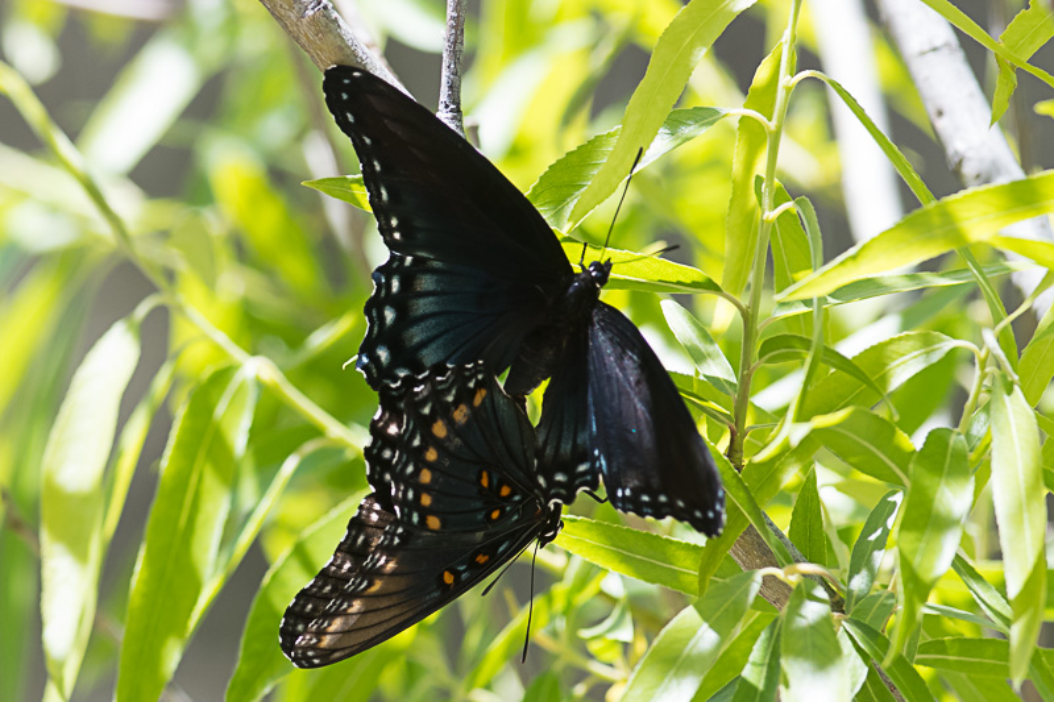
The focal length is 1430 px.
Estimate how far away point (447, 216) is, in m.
0.247
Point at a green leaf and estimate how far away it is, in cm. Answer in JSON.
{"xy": [81, 499], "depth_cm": 30.0}
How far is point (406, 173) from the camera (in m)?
0.239
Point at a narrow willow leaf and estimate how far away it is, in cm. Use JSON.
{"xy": [1020, 515], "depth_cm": 20.1}
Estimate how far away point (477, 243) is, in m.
0.254
